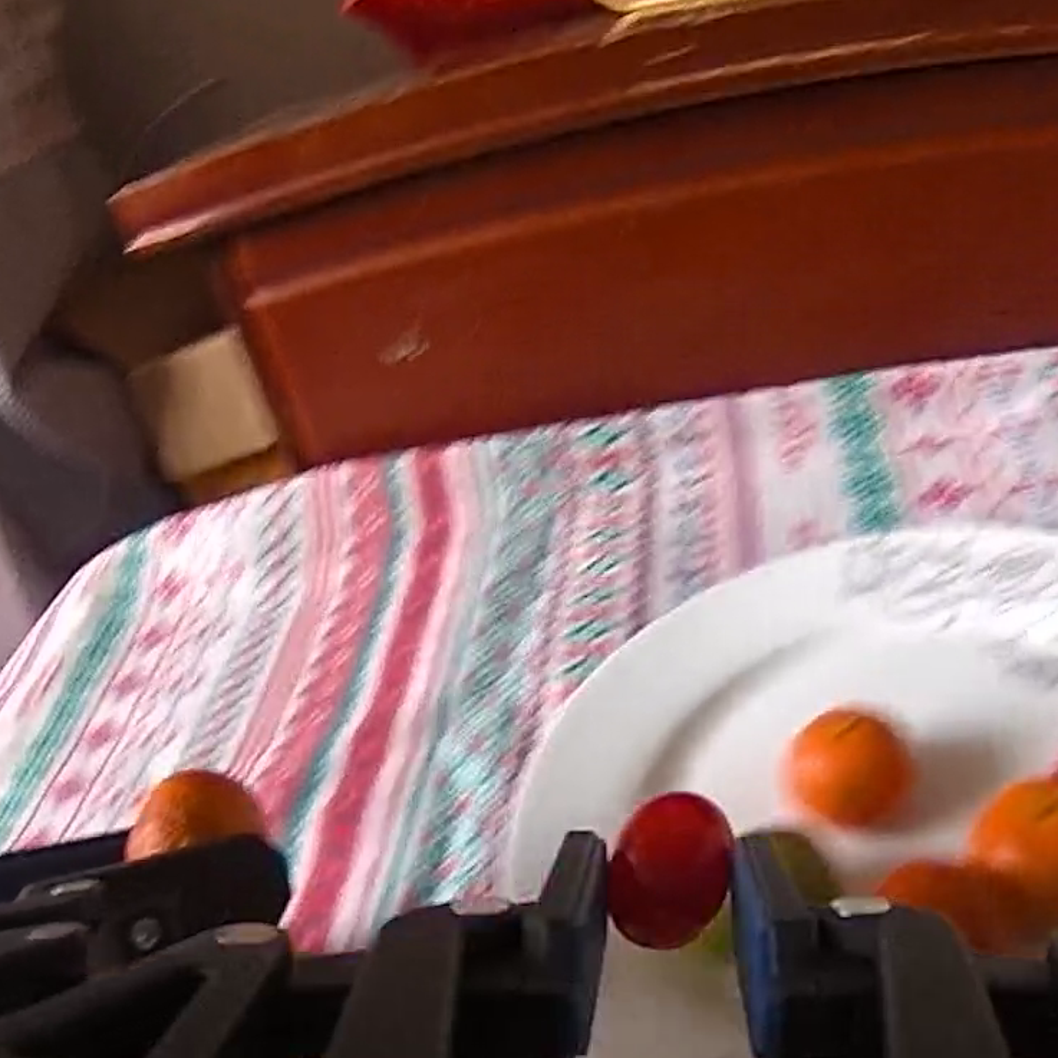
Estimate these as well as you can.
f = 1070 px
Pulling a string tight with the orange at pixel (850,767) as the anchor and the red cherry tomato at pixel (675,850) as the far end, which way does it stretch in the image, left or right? left
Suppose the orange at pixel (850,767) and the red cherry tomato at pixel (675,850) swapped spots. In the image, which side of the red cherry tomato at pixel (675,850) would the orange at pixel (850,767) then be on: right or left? left
